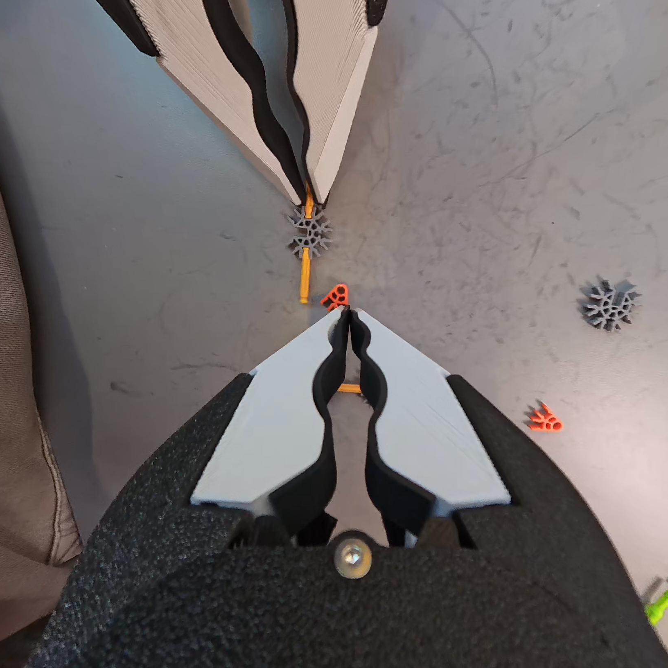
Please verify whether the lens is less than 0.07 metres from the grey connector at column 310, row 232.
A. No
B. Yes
A
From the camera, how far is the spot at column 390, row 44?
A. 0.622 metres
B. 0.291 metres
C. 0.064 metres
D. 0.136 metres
D
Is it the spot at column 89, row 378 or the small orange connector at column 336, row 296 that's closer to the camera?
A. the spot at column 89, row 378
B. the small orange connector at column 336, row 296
B
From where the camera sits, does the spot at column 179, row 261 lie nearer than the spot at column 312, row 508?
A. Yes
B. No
B
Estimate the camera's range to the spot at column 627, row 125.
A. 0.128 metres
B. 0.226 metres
A
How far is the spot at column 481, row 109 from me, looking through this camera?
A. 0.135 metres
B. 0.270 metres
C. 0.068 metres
A
